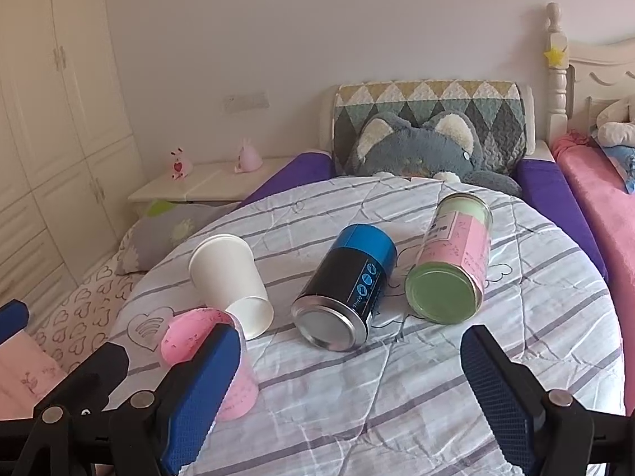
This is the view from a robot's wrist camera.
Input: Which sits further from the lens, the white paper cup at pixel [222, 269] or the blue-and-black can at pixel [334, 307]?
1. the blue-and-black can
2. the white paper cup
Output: 2
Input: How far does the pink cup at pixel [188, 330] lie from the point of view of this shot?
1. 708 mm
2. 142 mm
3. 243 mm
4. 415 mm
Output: 3
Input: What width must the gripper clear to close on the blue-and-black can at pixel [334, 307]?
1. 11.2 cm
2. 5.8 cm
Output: 2
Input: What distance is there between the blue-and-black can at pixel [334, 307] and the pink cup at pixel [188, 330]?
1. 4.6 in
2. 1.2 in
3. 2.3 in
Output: 1
